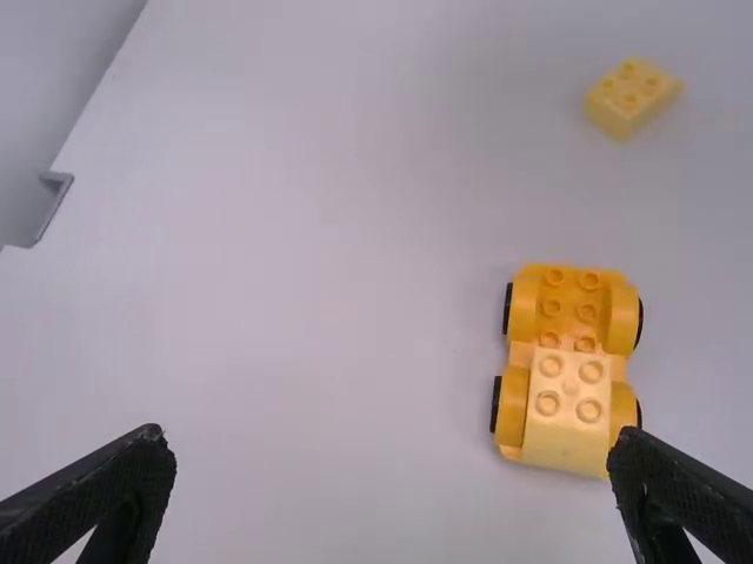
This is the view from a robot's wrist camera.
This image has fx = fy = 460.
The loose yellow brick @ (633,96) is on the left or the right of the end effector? right
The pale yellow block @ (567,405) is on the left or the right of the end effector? right
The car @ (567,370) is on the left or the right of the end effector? right
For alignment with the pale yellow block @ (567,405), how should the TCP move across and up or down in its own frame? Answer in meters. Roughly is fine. right by 0.07 meters, down by 0.05 meters
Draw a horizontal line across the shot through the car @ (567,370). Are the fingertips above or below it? below
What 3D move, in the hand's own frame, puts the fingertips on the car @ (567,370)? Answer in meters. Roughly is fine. right by 0.08 meters, down by 0.04 meters, forward by 0.09 meters
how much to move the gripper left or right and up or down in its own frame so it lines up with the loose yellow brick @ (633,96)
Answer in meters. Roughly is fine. right by 0.14 meters, up by 0.06 meters
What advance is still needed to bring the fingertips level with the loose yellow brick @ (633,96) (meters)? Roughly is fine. 0.20 meters
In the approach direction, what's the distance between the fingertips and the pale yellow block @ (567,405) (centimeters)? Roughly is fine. 8 centimeters
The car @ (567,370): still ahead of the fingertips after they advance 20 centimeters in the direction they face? nope
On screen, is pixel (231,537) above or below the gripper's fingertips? below
